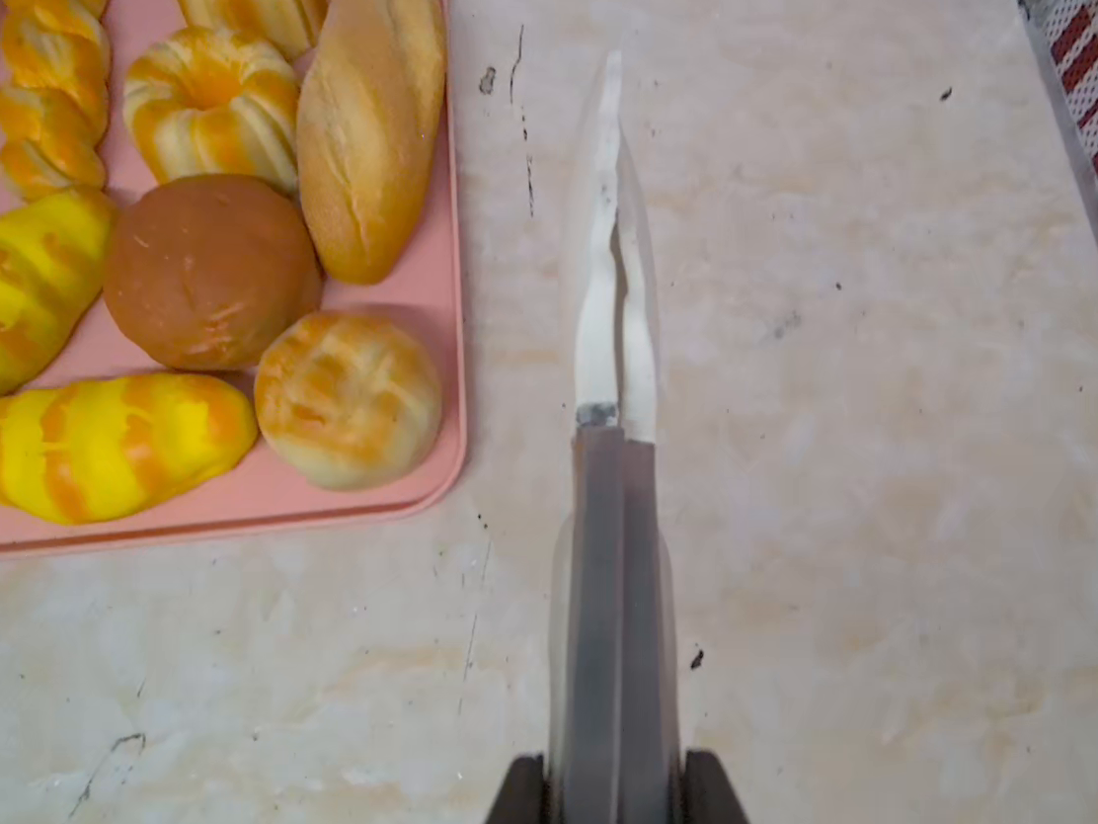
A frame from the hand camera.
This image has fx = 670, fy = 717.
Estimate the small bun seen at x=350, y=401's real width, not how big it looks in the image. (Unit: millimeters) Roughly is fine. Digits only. 78
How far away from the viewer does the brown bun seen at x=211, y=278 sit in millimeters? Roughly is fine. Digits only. 297
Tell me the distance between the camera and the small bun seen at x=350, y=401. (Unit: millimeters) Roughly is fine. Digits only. 276
